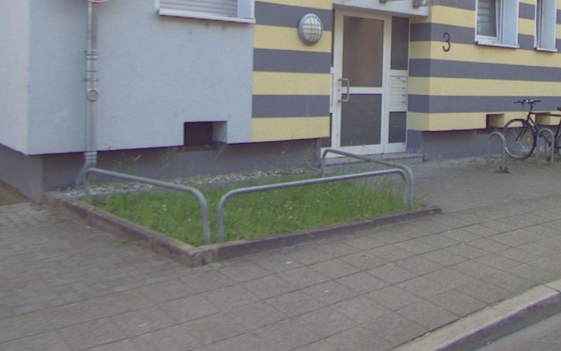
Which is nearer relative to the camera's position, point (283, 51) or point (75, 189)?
point (75, 189)

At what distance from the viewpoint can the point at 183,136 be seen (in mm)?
7349

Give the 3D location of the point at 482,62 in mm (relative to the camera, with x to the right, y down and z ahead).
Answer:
(3471, -1855, 10179)

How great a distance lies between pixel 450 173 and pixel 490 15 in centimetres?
417

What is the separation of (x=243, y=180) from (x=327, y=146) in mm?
2222

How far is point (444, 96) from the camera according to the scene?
31.7ft

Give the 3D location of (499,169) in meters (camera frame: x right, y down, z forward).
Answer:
(3.23, -0.08, 8.92)

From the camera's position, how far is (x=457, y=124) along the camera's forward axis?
997 cm

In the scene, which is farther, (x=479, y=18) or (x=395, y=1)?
(x=479, y=18)

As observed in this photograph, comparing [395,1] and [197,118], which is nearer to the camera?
[197,118]

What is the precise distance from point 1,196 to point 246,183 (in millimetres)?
2525

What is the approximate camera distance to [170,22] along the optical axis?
22.1ft

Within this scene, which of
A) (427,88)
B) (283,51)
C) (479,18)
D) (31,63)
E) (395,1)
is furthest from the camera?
(479,18)

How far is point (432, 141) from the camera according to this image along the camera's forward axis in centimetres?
989

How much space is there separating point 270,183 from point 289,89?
168 cm

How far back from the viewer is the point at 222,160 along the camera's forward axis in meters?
7.58

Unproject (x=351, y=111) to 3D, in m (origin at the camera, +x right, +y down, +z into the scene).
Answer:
(1.07, -0.92, 9.08)

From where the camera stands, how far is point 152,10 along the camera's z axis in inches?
259

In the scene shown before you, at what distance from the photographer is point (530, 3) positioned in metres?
10.8

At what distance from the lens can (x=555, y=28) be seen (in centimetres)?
1155

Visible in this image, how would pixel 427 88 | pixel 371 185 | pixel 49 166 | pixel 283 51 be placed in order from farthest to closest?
pixel 427 88 > pixel 283 51 > pixel 371 185 > pixel 49 166

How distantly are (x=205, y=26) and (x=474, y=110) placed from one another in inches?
208

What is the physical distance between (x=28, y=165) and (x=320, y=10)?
155 inches
